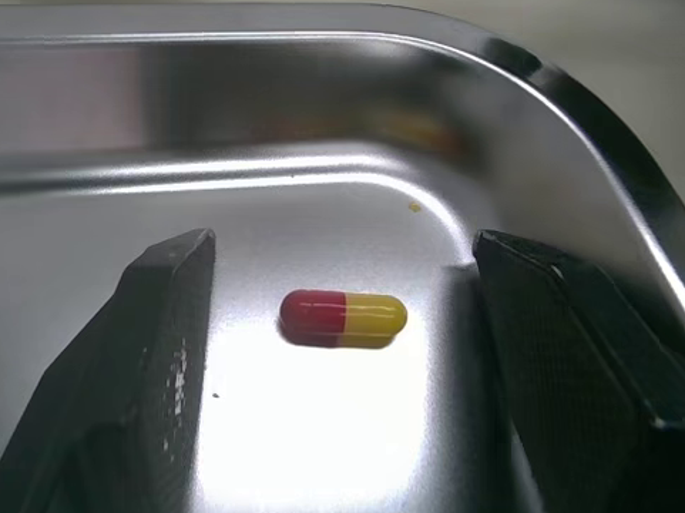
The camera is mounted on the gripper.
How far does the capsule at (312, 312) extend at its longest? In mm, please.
approximately 22 mm
